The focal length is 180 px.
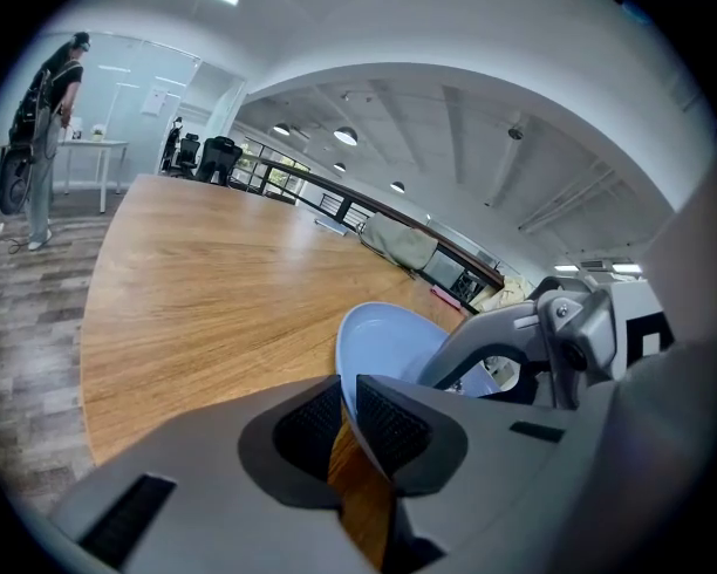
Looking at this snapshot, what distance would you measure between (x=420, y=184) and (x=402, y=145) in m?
1.317

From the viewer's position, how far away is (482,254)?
4.848 metres

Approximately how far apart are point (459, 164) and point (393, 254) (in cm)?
493.6

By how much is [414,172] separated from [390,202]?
4.032ft

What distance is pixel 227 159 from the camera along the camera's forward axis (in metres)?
1.606

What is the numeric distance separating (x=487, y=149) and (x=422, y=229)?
3.973 m

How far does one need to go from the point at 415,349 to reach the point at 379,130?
5905mm

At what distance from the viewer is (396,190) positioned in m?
5.450

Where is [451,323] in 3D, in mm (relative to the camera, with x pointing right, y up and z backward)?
(261, -103, -459)

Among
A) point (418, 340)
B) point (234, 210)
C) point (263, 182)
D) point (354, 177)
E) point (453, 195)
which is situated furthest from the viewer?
point (354, 177)

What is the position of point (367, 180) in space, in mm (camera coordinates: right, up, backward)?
(335, 3789, -5749)

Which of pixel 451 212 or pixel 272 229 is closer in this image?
pixel 272 229

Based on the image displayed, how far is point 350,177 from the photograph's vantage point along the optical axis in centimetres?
595.7

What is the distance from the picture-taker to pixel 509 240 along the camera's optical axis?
13.995 feet

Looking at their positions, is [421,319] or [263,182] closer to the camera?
[421,319]

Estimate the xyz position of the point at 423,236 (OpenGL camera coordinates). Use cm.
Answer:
(29.1, 22.8, -75.1)

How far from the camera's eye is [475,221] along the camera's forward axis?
4633 millimetres

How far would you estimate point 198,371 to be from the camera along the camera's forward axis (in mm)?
86

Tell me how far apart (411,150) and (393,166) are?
104.4cm

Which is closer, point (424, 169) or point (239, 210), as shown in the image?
point (239, 210)

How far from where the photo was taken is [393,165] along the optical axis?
16.959 feet

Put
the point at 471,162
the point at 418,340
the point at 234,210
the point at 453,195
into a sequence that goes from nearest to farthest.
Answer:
the point at 418,340
the point at 234,210
the point at 471,162
the point at 453,195

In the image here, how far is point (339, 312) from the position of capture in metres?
0.239
